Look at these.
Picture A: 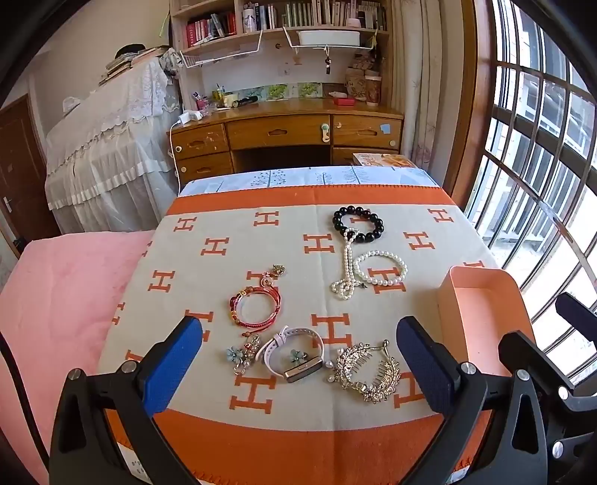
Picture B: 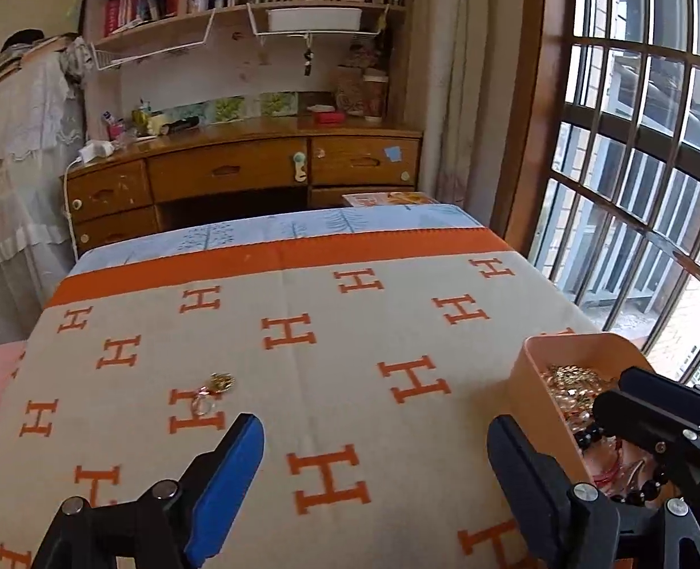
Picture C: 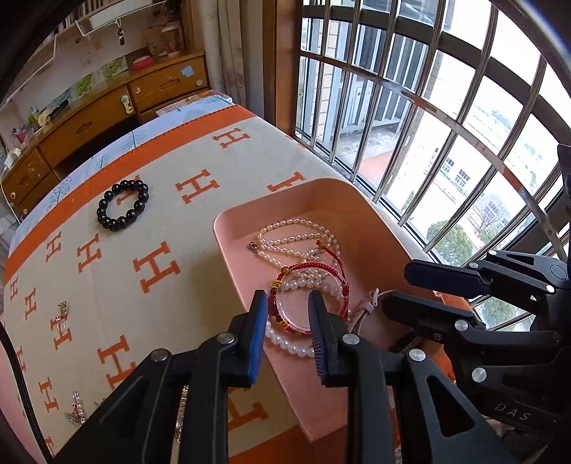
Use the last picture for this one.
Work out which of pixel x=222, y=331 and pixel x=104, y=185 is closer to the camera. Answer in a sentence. Pixel x=222, y=331 is nearer.
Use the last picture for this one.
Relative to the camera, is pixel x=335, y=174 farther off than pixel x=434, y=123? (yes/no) no
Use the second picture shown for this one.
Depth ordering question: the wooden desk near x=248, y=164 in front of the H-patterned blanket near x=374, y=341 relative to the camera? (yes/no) no
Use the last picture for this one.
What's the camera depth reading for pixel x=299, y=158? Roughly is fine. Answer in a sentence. The camera is 28 centimeters from pixel x=299, y=158.
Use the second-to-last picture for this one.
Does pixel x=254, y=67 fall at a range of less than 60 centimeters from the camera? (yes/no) no
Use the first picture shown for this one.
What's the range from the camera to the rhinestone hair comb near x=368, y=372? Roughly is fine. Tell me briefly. 22 centimeters from the camera.
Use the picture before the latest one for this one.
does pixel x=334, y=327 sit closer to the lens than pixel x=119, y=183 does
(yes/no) yes
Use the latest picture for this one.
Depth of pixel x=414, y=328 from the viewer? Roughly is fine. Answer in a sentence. It's about 9 centimeters away.
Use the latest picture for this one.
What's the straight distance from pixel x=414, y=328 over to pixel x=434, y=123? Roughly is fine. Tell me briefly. Roughly 50 centimeters in a straight line.
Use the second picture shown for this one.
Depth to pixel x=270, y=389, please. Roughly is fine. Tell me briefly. Roughly 26 centimeters from the viewpoint.
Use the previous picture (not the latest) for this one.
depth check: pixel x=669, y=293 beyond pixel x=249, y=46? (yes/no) no
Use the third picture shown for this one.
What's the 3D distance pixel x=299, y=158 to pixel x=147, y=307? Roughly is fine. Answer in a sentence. My estimate is 25 centimeters.
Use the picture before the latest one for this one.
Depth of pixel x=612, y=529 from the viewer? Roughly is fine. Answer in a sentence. I'd say 5 centimeters.
